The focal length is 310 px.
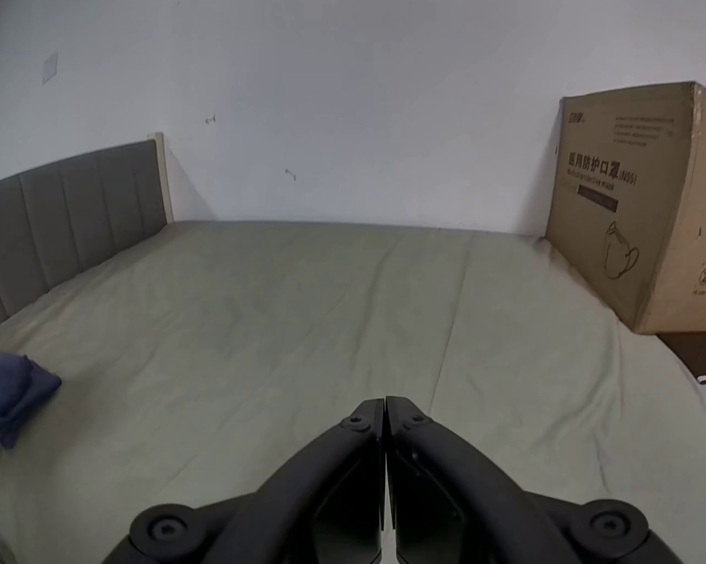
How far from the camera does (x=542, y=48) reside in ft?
2.244

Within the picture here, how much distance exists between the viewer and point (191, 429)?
1.096 feet

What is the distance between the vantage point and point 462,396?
37.4 cm

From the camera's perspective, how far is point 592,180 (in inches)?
24.58

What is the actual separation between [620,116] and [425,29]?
645 millimetres

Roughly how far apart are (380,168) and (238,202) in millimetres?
567

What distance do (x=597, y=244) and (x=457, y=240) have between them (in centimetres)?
41.3

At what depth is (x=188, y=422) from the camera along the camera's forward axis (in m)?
0.343

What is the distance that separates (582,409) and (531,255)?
1.874ft

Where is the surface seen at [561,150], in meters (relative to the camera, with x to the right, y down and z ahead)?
(0.674, -0.432, 0.801)

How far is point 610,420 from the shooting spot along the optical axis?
29.0cm

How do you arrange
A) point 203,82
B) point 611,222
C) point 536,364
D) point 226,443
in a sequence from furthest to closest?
point 203,82, point 611,222, point 536,364, point 226,443

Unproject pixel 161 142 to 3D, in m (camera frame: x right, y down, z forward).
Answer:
(-0.821, -0.564, 1.072)

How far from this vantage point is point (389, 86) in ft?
2.822

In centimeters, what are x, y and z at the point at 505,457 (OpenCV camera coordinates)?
(16.3, 20.0, 28.4)

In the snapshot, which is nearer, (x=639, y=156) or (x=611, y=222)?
(x=639, y=156)

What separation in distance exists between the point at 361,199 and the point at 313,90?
1.357ft

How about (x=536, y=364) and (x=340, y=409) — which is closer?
(x=340, y=409)

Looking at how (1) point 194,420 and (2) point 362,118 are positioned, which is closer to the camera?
(1) point 194,420

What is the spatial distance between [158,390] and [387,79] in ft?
3.285

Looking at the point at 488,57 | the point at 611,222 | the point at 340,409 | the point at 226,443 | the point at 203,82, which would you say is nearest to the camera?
the point at 226,443

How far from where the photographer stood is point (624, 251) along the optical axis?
49.7cm

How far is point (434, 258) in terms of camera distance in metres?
0.778
